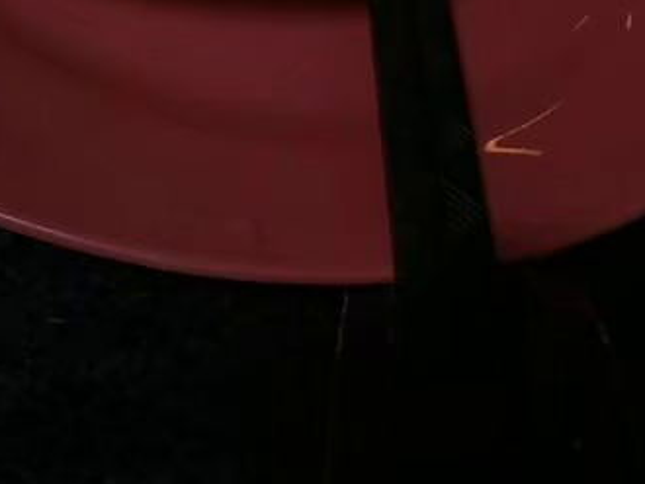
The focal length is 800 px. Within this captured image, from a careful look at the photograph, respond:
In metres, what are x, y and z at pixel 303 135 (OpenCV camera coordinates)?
(-0.003, -0.017, 0.126)

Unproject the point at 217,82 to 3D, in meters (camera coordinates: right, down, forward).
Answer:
(-0.017, -0.027, 0.133)

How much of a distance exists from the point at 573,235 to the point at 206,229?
0.05 metres

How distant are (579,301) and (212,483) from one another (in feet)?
0.25

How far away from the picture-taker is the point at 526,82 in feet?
0.46

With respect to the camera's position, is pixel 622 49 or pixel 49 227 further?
pixel 622 49

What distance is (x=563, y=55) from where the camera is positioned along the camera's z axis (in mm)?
143

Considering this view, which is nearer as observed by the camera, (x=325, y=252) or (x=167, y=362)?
(x=325, y=252)

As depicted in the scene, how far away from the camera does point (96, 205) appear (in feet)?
0.33

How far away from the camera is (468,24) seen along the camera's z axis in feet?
0.48

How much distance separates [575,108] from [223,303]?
0.07m

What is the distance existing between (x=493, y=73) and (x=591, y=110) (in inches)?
0.78

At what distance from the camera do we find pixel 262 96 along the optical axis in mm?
133

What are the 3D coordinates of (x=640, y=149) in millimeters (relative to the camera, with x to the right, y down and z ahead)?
(51, -15, 122)

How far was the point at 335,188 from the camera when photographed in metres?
0.11

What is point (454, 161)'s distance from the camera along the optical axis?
107mm

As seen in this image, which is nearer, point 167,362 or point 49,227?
point 49,227

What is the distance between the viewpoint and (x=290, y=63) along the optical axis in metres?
0.14

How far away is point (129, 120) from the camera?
122 mm
